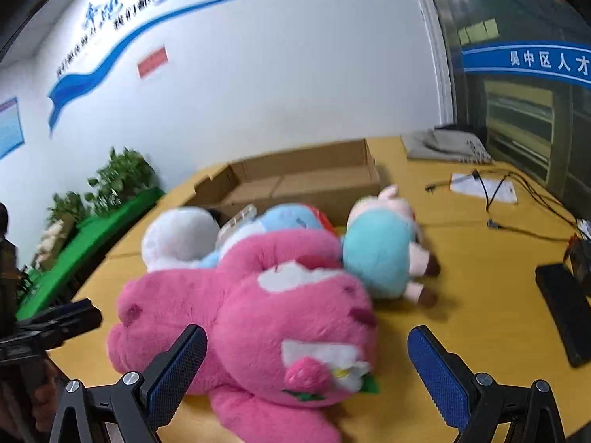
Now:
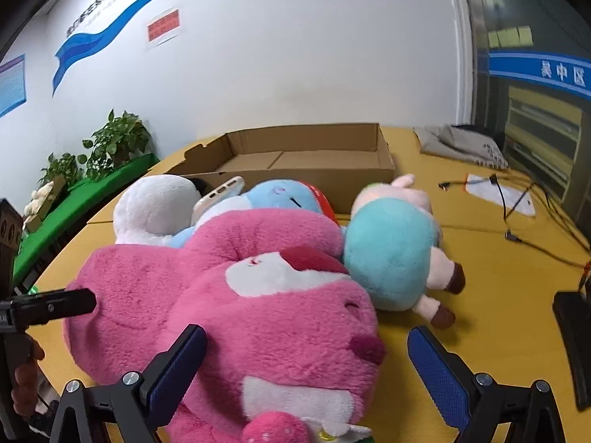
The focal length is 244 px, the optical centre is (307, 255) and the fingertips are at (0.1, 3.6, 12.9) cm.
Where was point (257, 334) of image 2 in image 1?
[287, 313]
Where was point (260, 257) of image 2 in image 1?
[281, 265]
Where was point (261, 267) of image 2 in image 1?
[283, 272]
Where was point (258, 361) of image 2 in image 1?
[290, 330]
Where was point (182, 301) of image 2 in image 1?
[227, 302]
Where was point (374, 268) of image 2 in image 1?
[365, 265]
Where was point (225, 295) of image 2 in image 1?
[259, 293]
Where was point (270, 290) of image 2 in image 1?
[291, 286]
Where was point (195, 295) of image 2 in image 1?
[236, 297]
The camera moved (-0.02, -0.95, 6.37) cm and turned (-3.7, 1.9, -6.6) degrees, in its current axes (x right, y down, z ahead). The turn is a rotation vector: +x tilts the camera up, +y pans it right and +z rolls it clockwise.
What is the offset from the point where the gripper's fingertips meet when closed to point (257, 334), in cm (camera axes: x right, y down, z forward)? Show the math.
Match in image 1: (287, 313)
Lens distortion: too large to triangulate
Estimated depth ≈ 11.0 cm
Right of the camera ≈ -2.4 cm
Down from the camera ≈ 3.7 cm
Offset = (right, down, depth) - fingertips = (-2.4, 3.7, 11.0) - (0.1, 3.6, 12.9) = (-2.5, 0.1, -1.9) cm
Between the fingers? maybe
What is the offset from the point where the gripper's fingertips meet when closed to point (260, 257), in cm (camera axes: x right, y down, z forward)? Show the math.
Match in image 1: (281, 265)
Lens distortion: small
Corrected for the turn = (281, 265) rotated by (3.7, -1.9, 6.6) degrees = (273, 246)
Parallax in x = 273 - 260 = 13 px
Pixels from centre = 273 - 307 = -34 px
Depth = (focal length · move right - pixels from centre · move ahead) / parallax = (244 · (-0.02) - (-34) · 6.37) / 13 = (-4.88 - (-216.58)) / 13 = 211.7 / 13 = 16.3 cm
Right of the camera = (x - centre x) · depth / focal length = (260 - 307) · 16.3 / 244 = -3.1 cm
Down from the camera = (y - centre y) · depth / focal length = (257 - 255) · 16.3 / 244 = 0.1 cm
Offset = (right, down, depth) - fingertips = (-3.1, 0.1, 16.3) - (0.1, 3.6, 12.9) = (-3.2, -3.5, 3.4) cm
Between the fingers? no
